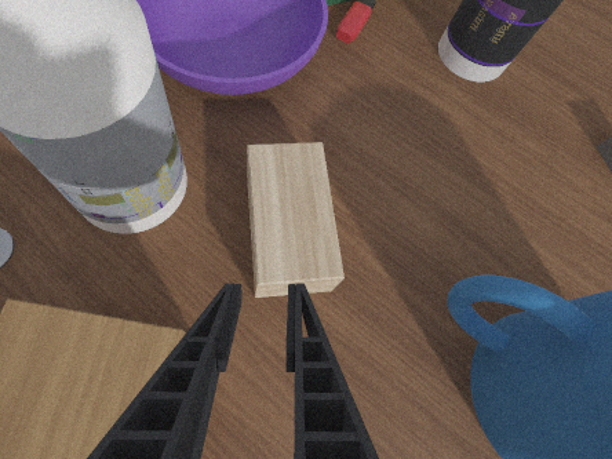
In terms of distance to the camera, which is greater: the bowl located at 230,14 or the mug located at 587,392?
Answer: The bowl is more distant.
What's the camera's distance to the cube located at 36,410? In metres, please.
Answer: Approximately 0.126 metres.
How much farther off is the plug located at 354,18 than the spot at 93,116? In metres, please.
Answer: Close to 0.151 metres.
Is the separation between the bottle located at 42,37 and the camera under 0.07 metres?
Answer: No
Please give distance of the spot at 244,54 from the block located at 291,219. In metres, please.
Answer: Somewhere around 0.131 metres.
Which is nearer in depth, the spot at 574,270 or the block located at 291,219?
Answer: Going with the block located at 291,219.
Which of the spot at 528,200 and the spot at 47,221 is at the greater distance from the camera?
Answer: The spot at 528,200 lies farther out.
